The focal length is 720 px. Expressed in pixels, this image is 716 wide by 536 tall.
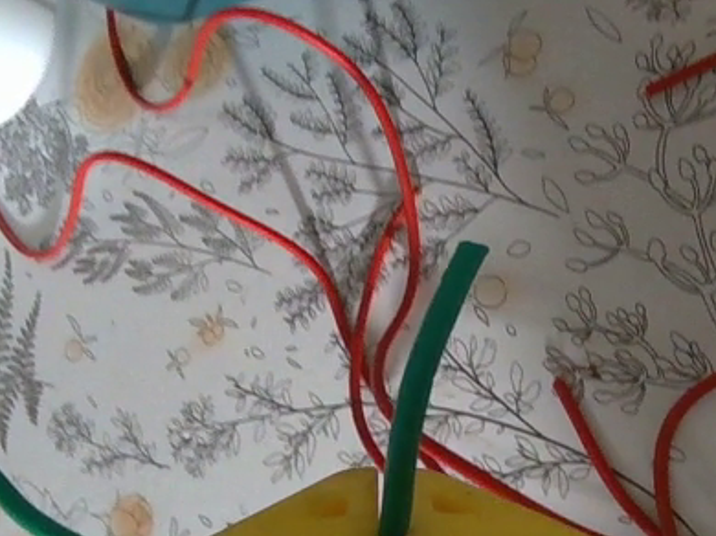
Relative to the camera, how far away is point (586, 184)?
18.4 cm

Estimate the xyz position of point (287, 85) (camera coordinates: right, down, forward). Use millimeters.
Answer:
(-23, -60, 235)

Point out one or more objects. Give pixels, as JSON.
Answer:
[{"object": "red cable", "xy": [401, 164]}]

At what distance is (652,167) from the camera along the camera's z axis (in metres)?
0.177

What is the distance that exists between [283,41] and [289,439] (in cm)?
12.9

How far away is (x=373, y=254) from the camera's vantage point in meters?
0.210

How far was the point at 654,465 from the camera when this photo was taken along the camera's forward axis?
16.9cm

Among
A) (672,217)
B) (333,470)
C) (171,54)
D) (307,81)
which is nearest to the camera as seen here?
(672,217)

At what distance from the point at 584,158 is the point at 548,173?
0.034 ft

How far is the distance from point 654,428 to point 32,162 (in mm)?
251

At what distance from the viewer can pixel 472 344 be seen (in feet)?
0.637

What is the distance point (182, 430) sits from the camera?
0.782 feet

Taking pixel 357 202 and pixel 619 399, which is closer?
pixel 619 399

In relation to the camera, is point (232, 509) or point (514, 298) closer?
point (514, 298)

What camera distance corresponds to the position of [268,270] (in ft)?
0.752

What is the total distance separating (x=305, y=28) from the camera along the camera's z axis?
0.756 feet

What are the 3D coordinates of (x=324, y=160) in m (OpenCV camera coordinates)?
(-0.011, -0.034, 0.224)

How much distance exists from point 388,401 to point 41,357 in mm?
147
